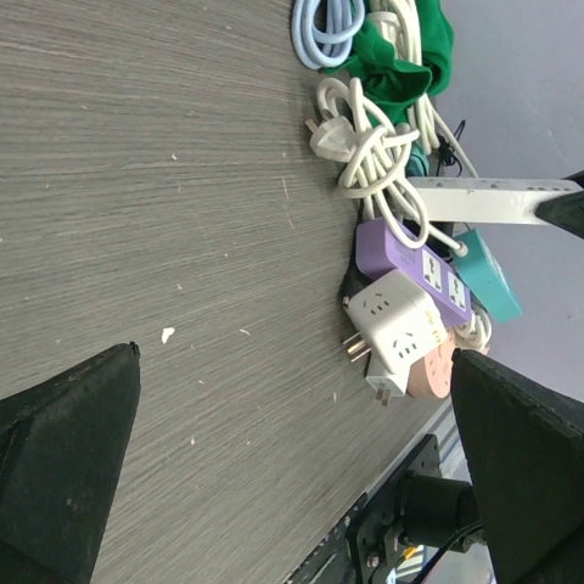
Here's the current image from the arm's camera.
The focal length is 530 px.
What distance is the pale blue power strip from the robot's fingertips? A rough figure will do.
About 43 centimeters.
